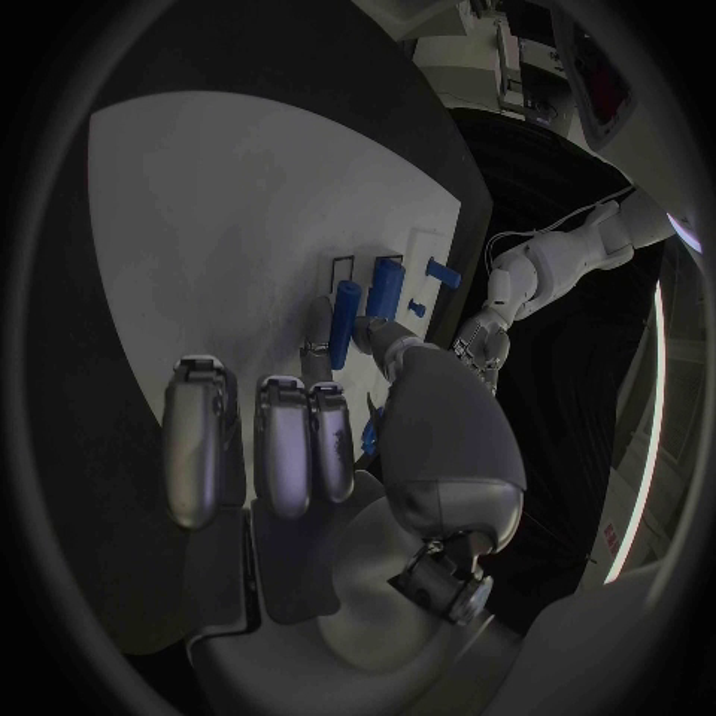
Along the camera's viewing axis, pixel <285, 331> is 12.5 cm out.
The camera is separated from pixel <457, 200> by 25.4 cm.
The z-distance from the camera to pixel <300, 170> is 8.8 cm.
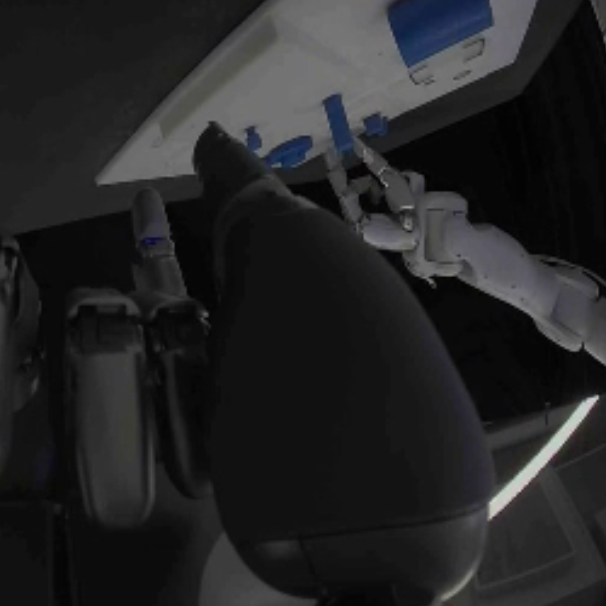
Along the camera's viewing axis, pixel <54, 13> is 7.6 cm out.
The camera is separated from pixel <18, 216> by 22.6 cm.
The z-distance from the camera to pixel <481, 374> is 145.5 cm.
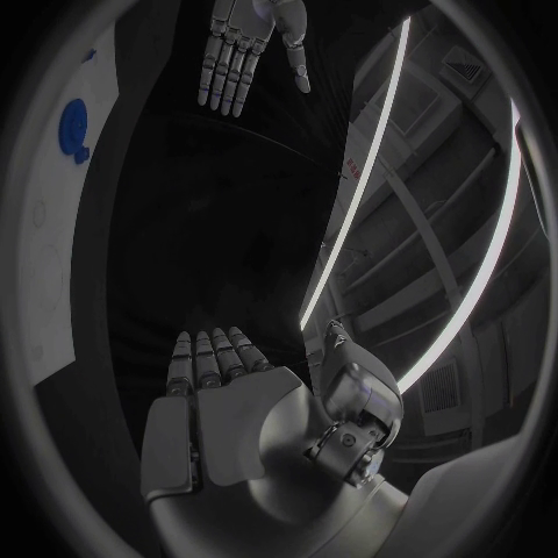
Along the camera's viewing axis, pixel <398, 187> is 187.0 cm out.
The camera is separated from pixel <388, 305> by 260.5 cm.
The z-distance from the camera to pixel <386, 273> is 264.2 cm.
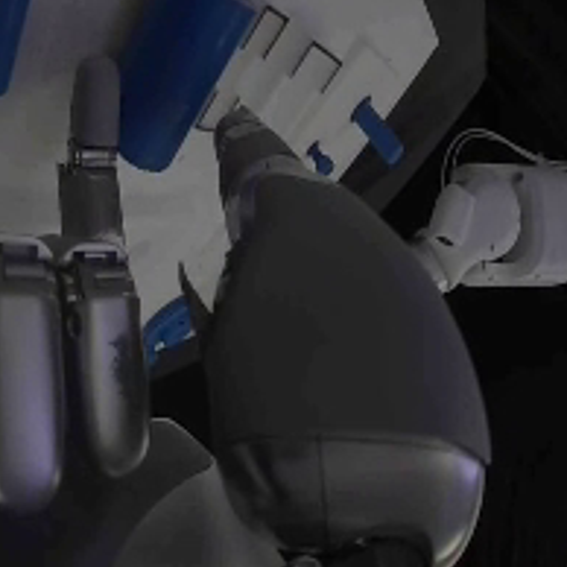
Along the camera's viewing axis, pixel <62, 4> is 9.2 cm out.
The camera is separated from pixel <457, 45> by 41.8 cm.
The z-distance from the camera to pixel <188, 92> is 11.9 cm.
